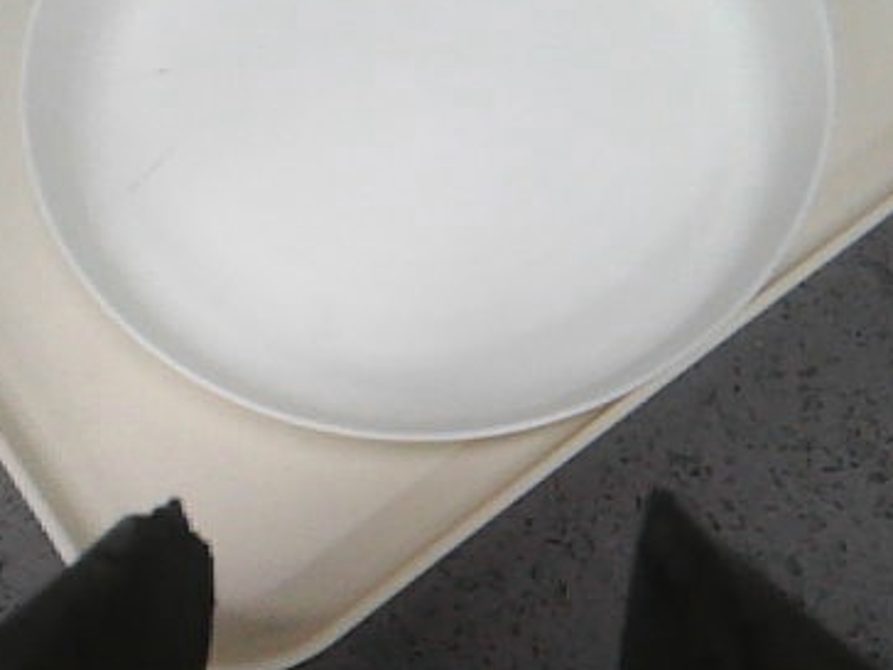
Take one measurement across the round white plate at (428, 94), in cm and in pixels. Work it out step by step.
Real size ≈ 18.1 cm
Opposite edges: (25, 116), (827, 116)
Size in pixels = 827 - 25 = 802 px
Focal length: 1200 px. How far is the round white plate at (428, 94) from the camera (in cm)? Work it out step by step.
Depth = focal length · real size / size in pixels = 1200 · 18.1 / 802 = 27.1 cm
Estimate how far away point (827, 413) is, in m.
0.261
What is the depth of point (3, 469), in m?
0.263
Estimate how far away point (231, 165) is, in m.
0.286
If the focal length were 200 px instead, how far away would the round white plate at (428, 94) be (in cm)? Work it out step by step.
Depth = focal length · real size / size in pixels = 200 · 18.1 / 802 = 4.5 cm
